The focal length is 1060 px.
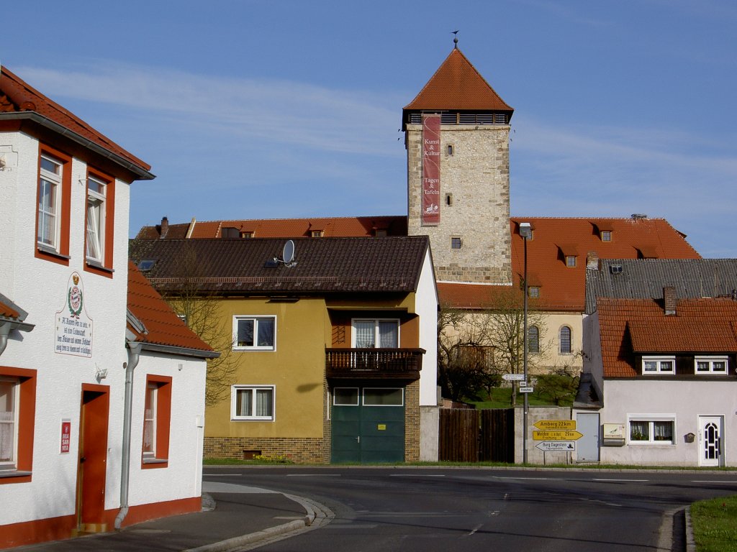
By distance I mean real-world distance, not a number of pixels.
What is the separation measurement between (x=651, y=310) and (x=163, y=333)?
99.8ft

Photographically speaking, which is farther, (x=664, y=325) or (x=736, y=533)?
(x=664, y=325)

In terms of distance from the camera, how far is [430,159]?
73.9 metres

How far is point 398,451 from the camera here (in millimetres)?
39094

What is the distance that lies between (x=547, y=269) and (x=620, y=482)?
172 ft

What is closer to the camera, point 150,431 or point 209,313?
point 150,431

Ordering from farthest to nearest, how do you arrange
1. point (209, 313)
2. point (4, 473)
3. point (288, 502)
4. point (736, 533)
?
point (209, 313) > point (288, 502) > point (736, 533) > point (4, 473)

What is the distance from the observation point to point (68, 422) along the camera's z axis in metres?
13.6

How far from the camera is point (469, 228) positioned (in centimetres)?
7400

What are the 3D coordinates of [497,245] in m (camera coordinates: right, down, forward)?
(9.08, -2.15, 74.19)

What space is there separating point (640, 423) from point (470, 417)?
6.88m

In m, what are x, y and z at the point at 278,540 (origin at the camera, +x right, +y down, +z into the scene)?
(-1.27, 3.74, 14.94)

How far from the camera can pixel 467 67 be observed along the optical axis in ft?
254

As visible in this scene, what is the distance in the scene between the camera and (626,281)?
63.4 metres

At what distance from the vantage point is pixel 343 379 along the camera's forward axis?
38750 mm

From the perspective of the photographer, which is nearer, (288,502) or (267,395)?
(288,502)

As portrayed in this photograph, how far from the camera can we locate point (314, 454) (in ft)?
125

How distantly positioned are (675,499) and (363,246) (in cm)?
2116

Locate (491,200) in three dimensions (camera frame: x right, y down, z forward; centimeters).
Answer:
(866, -533, 7406)

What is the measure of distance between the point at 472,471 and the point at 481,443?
617cm

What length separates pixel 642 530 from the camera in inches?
632

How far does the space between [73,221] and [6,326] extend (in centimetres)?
247

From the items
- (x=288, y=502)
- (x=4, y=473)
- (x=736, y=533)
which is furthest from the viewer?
(x=288, y=502)
